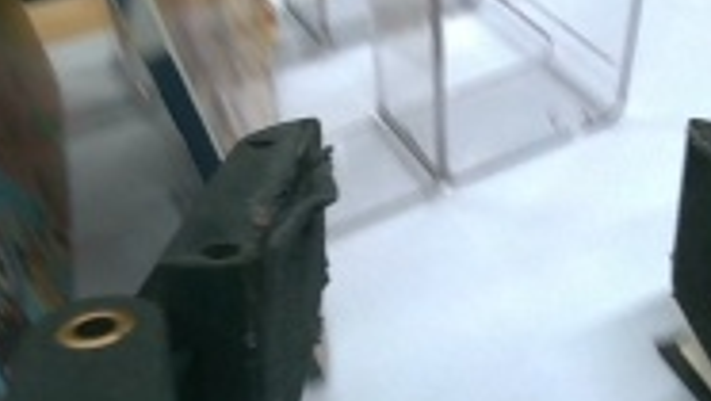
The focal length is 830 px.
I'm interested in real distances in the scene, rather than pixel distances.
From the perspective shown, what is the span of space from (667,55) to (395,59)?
5.20 inches

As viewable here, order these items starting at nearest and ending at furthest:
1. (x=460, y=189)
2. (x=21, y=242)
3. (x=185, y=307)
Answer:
1. (x=185, y=307)
2. (x=21, y=242)
3. (x=460, y=189)

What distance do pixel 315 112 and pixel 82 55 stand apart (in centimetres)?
11.5

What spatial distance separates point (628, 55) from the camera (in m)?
0.289

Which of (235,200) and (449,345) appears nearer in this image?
(235,200)

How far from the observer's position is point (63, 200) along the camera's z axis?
292mm

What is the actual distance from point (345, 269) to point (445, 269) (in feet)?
0.104

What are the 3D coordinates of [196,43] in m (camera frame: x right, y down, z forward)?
(-0.034, -0.034, 0.179)

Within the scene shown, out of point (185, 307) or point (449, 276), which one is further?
point (449, 276)

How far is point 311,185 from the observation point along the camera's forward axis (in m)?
0.096

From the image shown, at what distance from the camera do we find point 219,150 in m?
0.173

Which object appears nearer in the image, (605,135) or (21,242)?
(21,242)

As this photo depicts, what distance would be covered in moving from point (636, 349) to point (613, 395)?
0.017 meters

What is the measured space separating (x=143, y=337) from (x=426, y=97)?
20.8cm

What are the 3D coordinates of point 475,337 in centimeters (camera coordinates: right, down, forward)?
(3.6, 4.0, 24.5)

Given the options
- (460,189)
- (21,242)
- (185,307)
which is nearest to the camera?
(185,307)

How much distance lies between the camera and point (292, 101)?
0.332 metres

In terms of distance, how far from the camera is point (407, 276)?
10.39 inches

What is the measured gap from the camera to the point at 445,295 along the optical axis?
0.842 feet

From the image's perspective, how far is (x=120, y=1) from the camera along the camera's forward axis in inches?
5.67

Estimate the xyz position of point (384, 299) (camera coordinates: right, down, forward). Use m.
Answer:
(0.009, 0.030, 0.258)

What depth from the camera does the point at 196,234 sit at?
8.0 cm

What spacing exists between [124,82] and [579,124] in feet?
0.611
